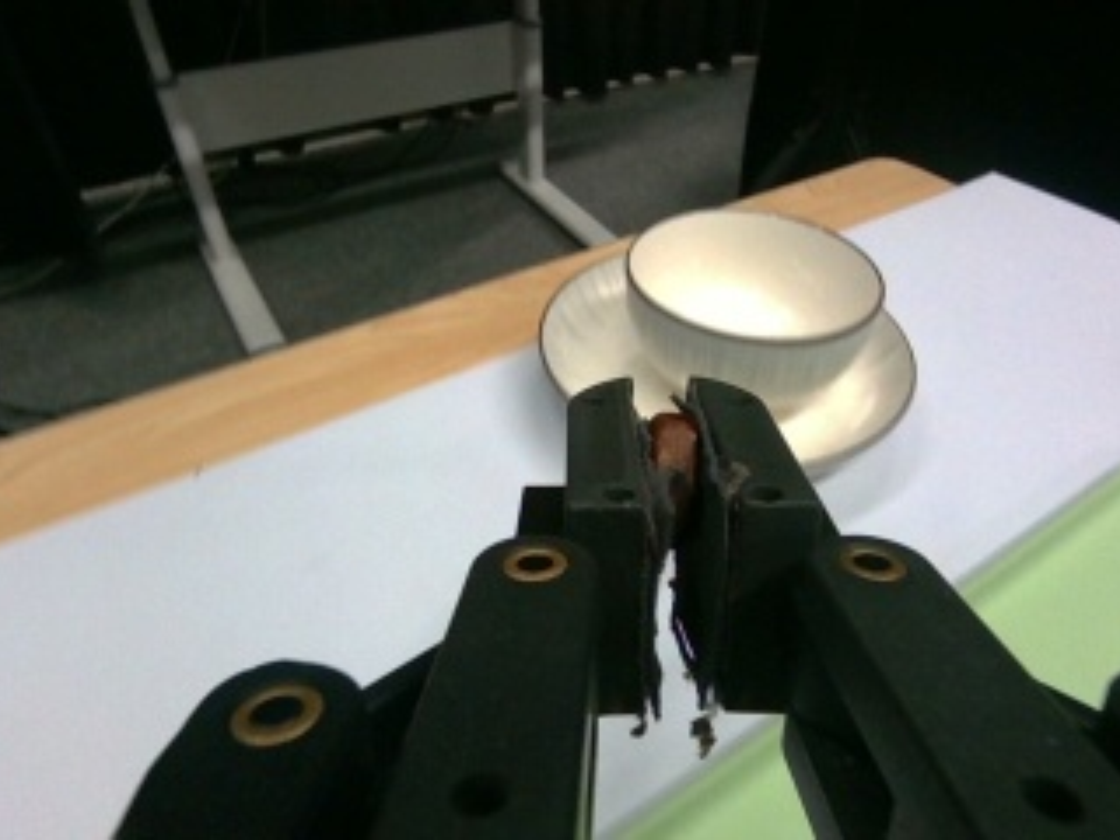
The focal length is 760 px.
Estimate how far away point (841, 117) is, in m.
1.45
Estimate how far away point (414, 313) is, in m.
0.47
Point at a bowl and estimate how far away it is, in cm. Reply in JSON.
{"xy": [754, 288], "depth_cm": 37.7}
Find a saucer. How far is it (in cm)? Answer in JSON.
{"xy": [852, 411], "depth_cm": 34.7}
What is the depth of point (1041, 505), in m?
0.34
